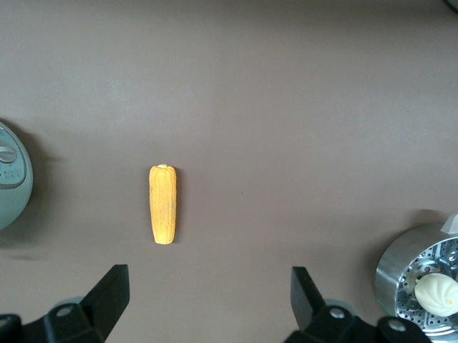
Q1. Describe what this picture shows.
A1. A yellow ear of corn lies on a plain grey surface above two black gripper fingers, with a pale green rounded object at the left edge and a metal container holding a white swirled item at the right.

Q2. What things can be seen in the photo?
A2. corn, metal container with holes, white swirled item, pale green rounded object, black gripper fingers

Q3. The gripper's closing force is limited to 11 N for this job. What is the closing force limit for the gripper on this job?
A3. The gripper's closing force is limited to 11 N.

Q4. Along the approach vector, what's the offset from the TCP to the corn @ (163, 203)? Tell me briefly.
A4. 360 millimeters forward.

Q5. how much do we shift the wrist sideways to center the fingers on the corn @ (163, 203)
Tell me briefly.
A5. Roughly 113 millimeters left for the corn @ (163, 203).

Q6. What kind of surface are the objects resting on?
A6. a plain, smooth grey surface

